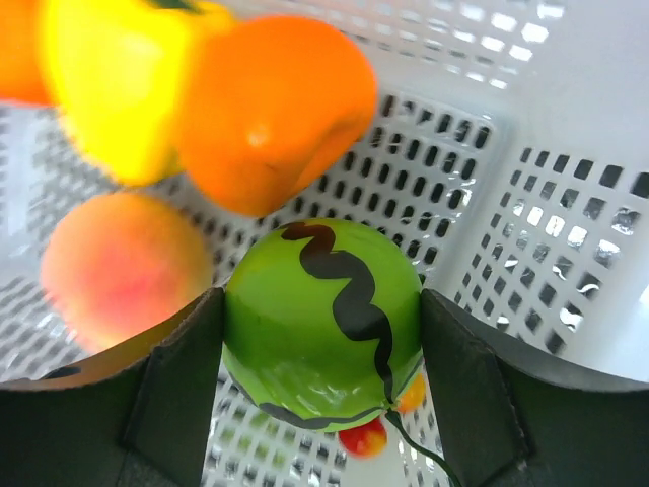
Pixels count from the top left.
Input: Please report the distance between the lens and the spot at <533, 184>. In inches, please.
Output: Maybe 6.3 inches.
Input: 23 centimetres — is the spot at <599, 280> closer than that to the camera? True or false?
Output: True.
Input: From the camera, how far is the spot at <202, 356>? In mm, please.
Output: Estimated at 115 millimetres.
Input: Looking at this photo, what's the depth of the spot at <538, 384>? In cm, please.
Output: It's about 6.6 centimetres away.
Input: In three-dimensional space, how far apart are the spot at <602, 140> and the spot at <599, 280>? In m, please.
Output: About 0.046 metres apart.
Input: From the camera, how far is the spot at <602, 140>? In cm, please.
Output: 12.6 centimetres.
